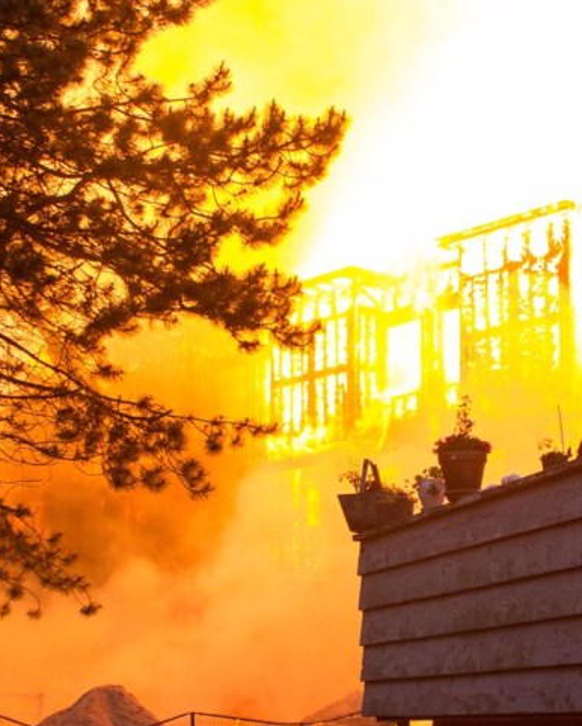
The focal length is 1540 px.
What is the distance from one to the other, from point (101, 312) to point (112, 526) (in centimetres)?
3343

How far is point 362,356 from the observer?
41.3m

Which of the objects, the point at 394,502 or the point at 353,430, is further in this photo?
the point at 353,430

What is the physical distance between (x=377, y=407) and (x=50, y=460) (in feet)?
74.8

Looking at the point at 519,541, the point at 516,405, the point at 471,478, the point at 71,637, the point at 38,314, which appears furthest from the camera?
the point at 71,637

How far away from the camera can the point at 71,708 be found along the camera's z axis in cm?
2990

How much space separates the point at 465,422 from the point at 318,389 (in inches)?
1308

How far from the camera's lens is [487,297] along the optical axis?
3632 centimetres

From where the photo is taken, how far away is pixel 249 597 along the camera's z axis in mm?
44276

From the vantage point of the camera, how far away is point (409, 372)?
41.1 meters

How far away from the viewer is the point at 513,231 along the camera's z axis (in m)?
33.7

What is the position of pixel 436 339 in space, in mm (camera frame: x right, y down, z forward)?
(3789, -605, 40092)

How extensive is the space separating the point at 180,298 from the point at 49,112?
259 cm

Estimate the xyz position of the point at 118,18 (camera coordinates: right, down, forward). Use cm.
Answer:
(-209, -422, 1949)

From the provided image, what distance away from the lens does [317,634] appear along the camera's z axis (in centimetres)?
3978

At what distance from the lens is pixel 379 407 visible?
136 ft

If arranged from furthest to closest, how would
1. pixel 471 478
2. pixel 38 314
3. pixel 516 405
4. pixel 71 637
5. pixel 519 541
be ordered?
pixel 71 637 > pixel 516 405 > pixel 38 314 > pixel 471 478 > pixel 519 541

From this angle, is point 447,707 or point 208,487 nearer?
point 447,707

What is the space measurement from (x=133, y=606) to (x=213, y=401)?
7718 mm

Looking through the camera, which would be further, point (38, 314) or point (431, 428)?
point (431, 428)

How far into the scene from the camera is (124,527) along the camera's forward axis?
50716 mm

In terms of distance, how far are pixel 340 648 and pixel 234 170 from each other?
69.7 ft

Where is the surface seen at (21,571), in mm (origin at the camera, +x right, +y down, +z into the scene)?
(-3419, 2678, 20022)
